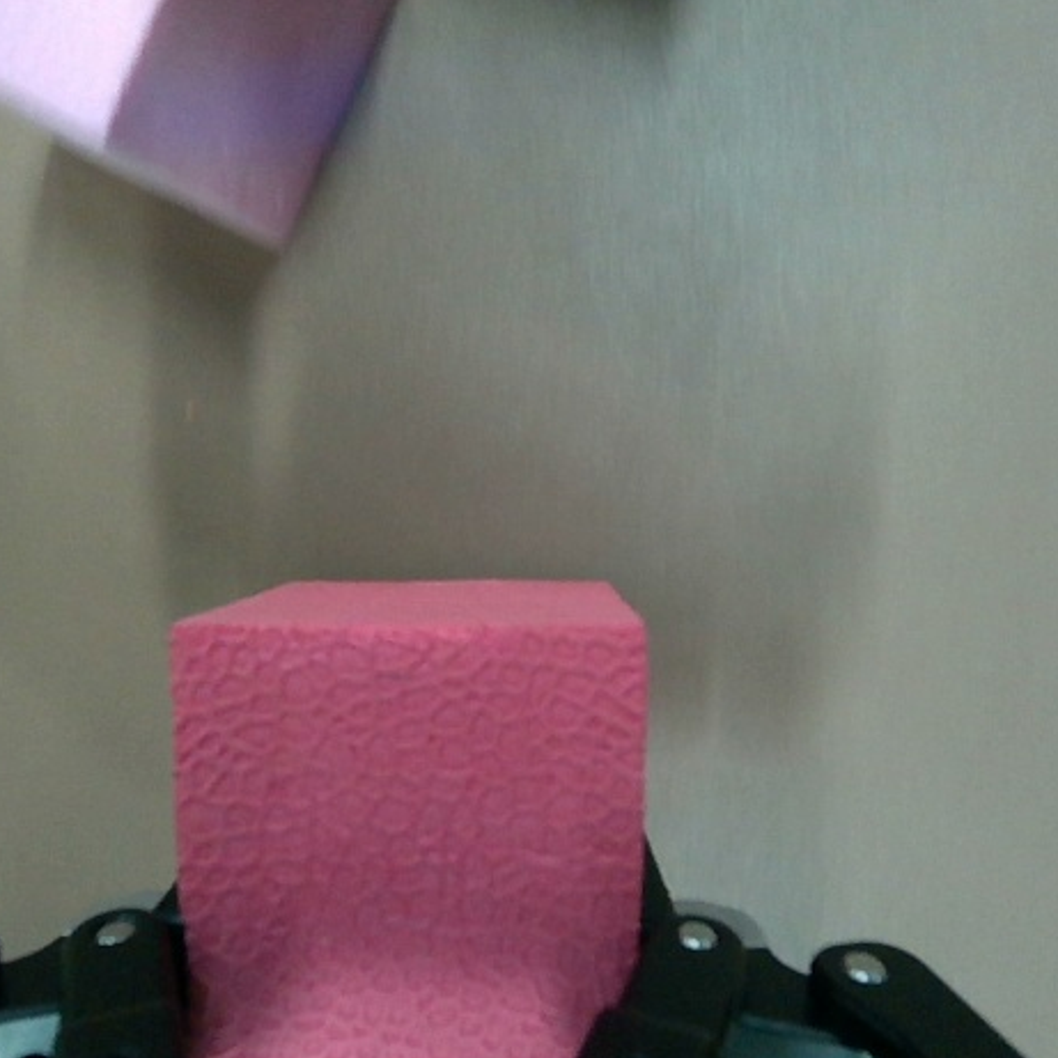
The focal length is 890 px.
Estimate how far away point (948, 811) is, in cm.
16.8
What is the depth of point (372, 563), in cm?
18.4
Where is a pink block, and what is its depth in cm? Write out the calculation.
Pixel: (409, 756)
Opposite edges: (180, 833), (641, 833)
Span in the image = 641 − 180 = 461 px
Actual span ≈ 5.5 cm
Depth = focal length × actual span / span in the image = 890 × 5.5 / 461 = 10.6 cm
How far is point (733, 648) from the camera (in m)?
0.173
